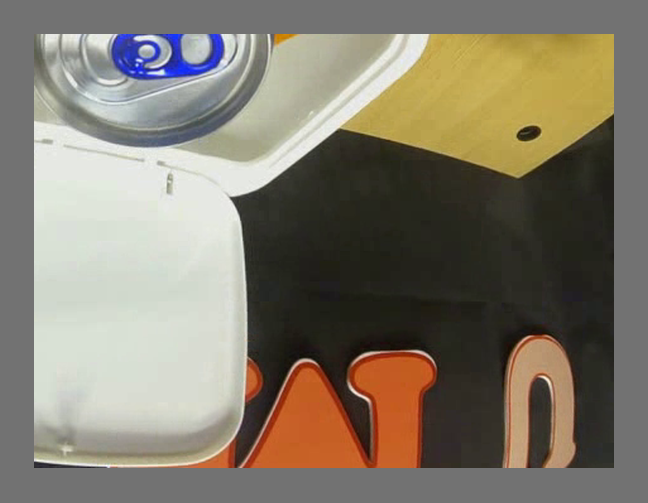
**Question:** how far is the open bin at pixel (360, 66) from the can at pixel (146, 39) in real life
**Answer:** 106 mm

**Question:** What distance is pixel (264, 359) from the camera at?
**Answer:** 350 mm

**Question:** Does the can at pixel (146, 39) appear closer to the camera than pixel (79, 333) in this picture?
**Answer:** Yes

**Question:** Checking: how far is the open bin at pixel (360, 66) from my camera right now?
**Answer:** 164 mm

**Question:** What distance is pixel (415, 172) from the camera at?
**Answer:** 646 mm

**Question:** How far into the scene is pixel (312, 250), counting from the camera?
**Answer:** 445 mm

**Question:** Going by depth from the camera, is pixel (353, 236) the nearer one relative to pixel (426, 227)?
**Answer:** Yes

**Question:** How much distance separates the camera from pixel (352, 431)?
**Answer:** 350 mm

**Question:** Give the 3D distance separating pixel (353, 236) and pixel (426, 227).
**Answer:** 139 mm

